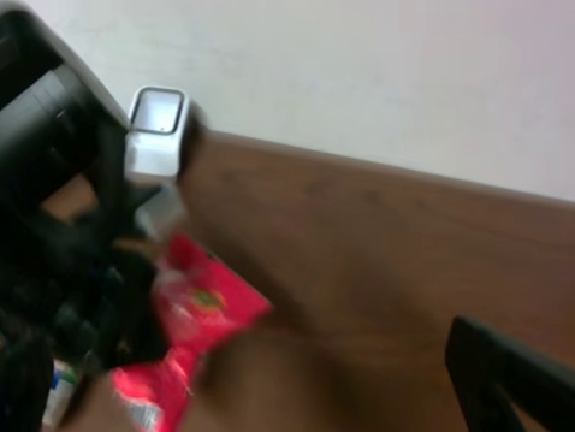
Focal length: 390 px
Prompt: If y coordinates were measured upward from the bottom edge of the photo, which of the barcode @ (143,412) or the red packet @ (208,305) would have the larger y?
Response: the red packet

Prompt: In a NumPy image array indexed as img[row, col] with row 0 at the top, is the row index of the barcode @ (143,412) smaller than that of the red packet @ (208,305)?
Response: no

